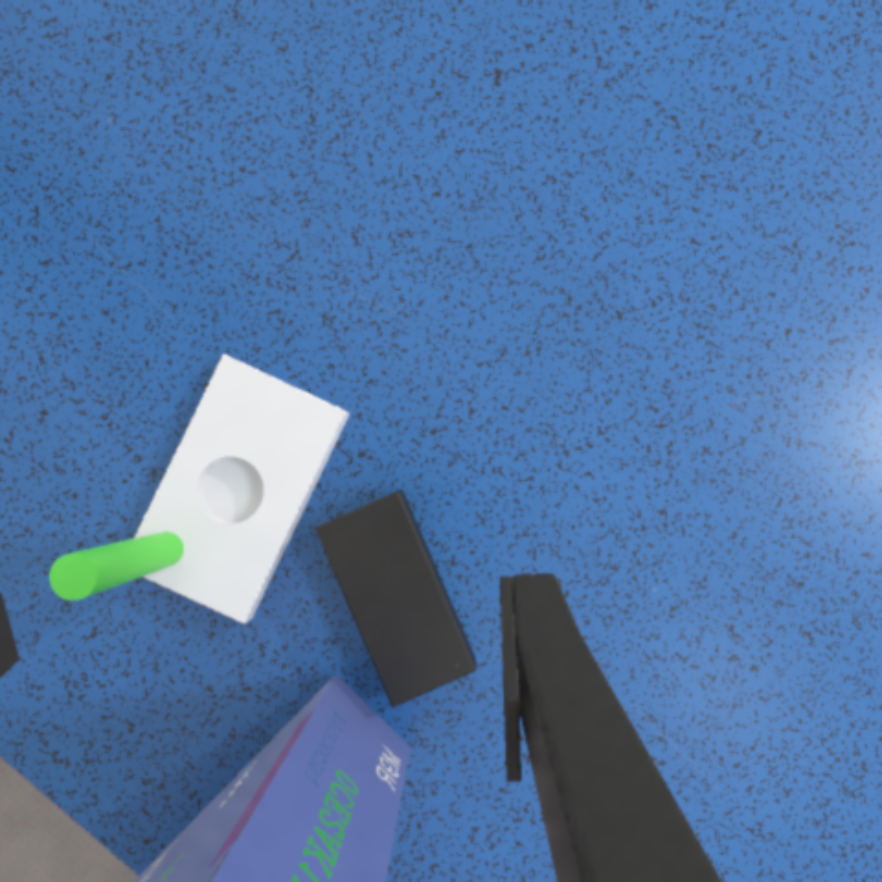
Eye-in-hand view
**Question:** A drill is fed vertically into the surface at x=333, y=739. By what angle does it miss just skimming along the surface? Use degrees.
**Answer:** 0

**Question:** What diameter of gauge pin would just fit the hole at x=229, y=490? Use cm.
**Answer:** 2.8

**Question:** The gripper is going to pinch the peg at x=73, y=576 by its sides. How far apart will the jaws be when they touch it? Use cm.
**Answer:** 1.5

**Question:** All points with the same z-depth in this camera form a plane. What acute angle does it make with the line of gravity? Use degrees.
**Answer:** 88

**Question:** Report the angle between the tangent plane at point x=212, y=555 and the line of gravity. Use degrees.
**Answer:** 90

